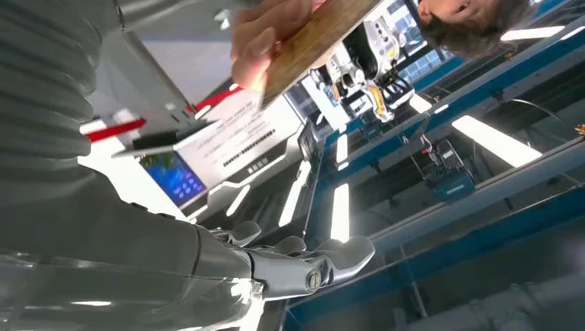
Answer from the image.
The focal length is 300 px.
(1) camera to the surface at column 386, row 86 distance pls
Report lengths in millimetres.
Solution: 1952 millimetres
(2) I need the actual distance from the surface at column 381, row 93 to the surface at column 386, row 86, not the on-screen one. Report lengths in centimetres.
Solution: 5.3 centimetres
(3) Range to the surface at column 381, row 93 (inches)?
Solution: 77.2 inches
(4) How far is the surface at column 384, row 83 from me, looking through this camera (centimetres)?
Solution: 195.4 centimetres
